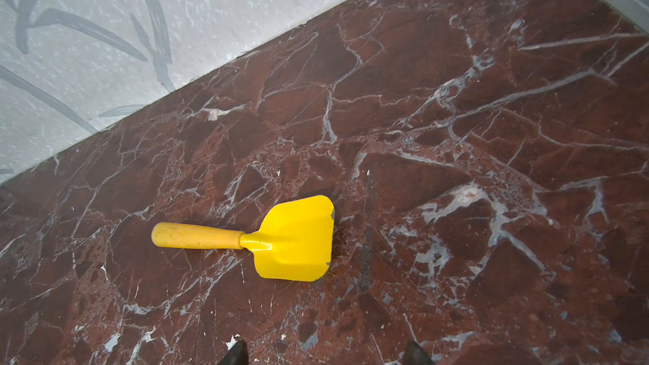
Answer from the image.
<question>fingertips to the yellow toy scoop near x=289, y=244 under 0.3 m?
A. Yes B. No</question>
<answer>A. Yes</answer>
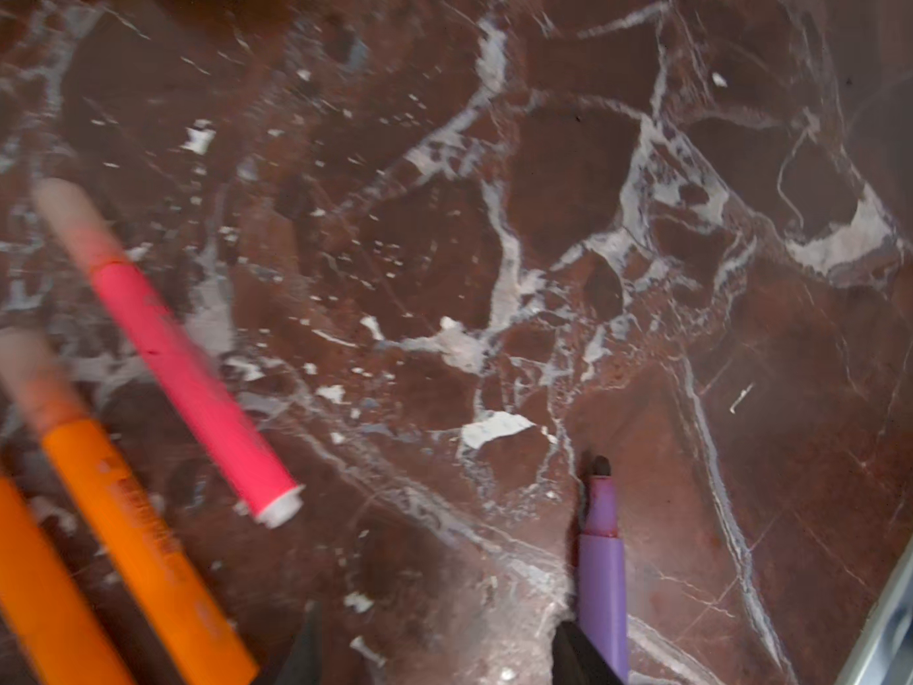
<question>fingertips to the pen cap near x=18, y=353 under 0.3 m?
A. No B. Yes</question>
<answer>B. Yes</answer>
